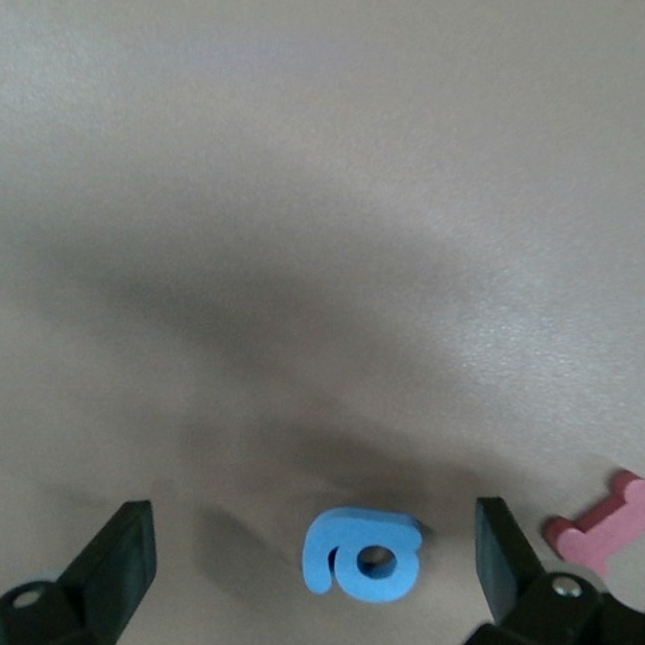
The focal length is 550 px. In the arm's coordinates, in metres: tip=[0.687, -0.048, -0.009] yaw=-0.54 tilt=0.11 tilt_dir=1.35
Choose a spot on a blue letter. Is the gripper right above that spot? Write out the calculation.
Blue letter: pixel (363, 555)
Spot straight below the gripper: (315, 507)
Error right in the image ≈ 0.014 m
Error up in the image ≈ -0.013 m
Image right, in the arm's axes = (cos(yaw), sin(yaw)) = (cos(-0.54), sin(-0.54)) = (0.858, -0.514)
Image up, in the arm's axes = (-sin(yaw), cos(yaw)) = (0.514, 0.858)
Move = error right × image right + error up × image up = 0.014 × (0.858, -0.514) + (-0.013) × (0.514, 0.858) = (0.005, -0.018) m
New position = tip + move = (0.687, -0.048) + (0.005, -0.018) = (0.692, -0.066) m
Length of the move = √(0.005² + (-0.018)²) = 0.019 m
Lined up (within 0.02 m)? 0.019 < 0.02, so yes
